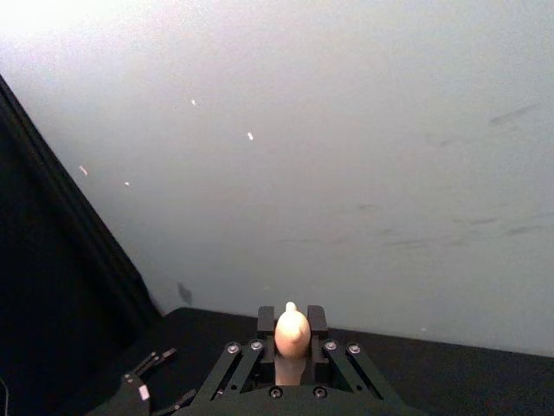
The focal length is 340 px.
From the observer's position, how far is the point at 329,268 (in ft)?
1.76

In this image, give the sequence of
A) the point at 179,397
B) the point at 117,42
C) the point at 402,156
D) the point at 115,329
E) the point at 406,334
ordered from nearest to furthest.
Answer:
the point at 402,156, the point at 406,334, the point at 117,42, the point at 179,397, the point at 115,329

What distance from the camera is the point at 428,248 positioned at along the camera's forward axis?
418mm

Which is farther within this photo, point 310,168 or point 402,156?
point 310,168

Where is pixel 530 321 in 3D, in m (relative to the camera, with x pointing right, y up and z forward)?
(0.293, -0.130, 0.387)

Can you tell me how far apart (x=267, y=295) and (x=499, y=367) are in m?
0.40

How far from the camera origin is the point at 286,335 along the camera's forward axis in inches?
5.54

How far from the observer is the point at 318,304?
0.60 metres

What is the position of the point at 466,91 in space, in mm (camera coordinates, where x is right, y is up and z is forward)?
(177, 109, 314)

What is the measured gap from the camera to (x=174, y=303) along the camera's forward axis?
98.2cm

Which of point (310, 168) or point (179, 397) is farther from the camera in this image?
point (179, 397)

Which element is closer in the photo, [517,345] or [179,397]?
[517,345]

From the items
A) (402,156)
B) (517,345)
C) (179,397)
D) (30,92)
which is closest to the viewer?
(402,156)

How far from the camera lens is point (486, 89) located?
0.30 meters

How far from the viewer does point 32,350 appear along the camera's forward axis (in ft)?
2.79

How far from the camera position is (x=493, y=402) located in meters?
0.37

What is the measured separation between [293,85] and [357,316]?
37.2cm

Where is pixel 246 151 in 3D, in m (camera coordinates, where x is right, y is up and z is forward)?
(-0.044, 0.087, 0.518)

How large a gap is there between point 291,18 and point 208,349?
62.1 cm

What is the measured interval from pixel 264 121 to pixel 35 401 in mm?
915

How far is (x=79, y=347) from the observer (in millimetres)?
928

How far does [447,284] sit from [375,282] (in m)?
0.10

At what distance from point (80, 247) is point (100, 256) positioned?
0.06m
